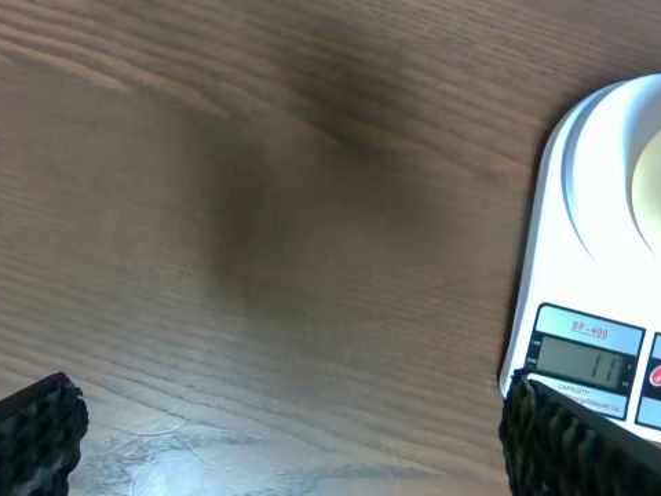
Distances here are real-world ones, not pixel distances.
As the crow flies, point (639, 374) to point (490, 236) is 11.5 cm.
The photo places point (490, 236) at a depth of 29.2 cm.
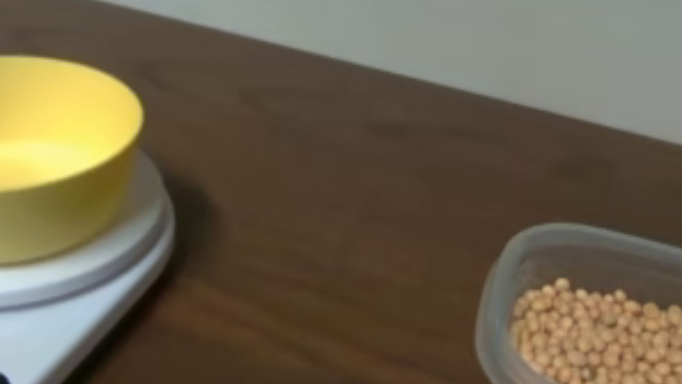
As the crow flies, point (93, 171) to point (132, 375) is 8.9 cm.
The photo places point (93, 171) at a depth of 30.5 cm.
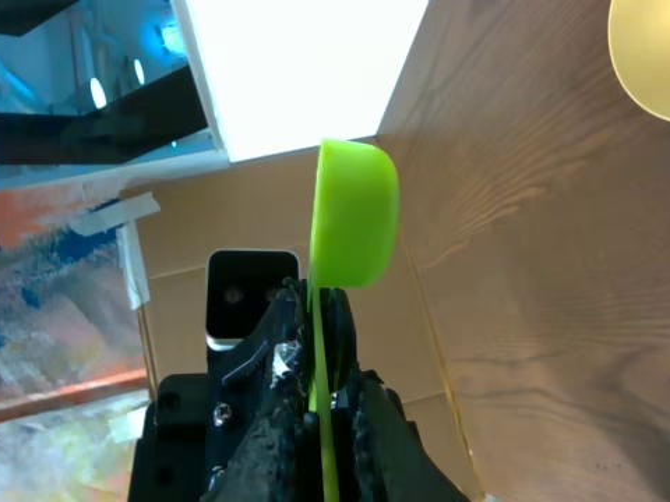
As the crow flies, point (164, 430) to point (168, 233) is 91.1 cm.
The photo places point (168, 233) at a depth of 99.9 cm.
